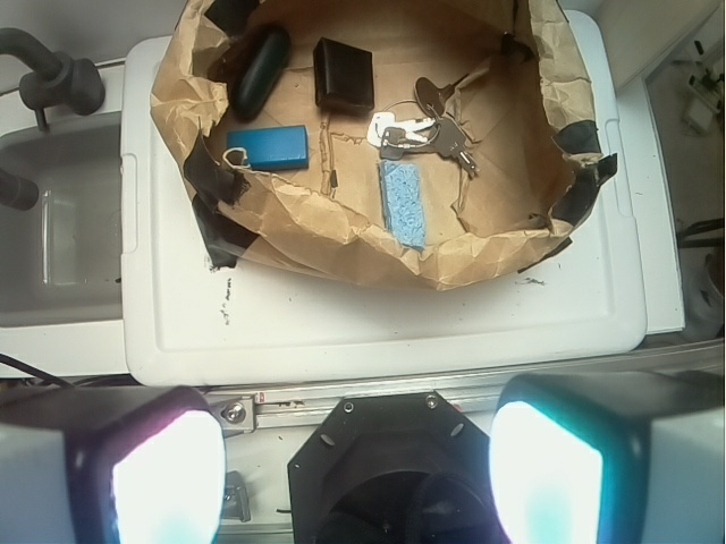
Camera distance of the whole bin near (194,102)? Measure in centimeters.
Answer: 19.4cm
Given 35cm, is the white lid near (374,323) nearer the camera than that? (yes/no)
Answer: Yes
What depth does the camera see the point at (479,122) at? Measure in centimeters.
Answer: 29.4cm
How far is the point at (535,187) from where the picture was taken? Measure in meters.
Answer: 0.287m
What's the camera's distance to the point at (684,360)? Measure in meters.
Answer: 0.279m
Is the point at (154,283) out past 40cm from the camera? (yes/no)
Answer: No
